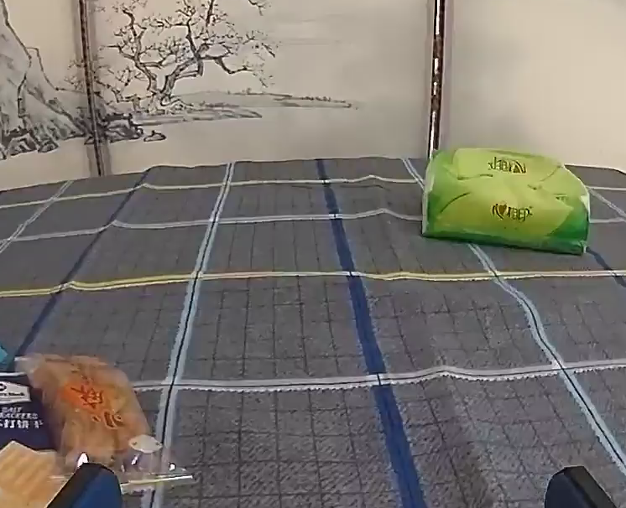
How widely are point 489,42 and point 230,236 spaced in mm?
502

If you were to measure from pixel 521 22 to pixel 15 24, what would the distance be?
2.399ft

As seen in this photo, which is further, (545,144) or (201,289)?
(545,144)

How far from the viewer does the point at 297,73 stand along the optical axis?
0.687 meters

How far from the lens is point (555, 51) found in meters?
0.678

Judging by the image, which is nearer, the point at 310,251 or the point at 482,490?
the point at 482,490

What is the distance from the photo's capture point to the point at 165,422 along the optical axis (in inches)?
8.82

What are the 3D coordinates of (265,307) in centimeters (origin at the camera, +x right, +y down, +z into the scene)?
(-2.9, 3.2, 31.5)

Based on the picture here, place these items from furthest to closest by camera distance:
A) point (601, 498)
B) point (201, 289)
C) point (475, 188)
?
point (475, 188), point (201, 289), point (601, 498)

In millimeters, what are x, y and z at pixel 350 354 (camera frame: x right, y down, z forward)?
(20, 53, 271)

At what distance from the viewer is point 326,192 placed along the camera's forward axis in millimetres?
509

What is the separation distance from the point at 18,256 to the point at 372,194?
33.5 cm

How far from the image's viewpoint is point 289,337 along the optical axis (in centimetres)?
28.7

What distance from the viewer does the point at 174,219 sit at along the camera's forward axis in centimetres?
45.2

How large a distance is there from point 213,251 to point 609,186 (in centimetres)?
48.3

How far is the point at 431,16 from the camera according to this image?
0.653m

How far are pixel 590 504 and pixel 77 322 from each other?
0.994 ft

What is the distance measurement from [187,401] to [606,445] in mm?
201

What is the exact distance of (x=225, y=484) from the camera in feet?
0.630

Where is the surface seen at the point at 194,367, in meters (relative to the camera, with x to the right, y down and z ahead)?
(-0.063, 0.059, 0.262)

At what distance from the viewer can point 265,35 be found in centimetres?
66.5

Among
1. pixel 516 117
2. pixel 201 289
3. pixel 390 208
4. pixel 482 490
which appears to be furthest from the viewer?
pixel 516 117
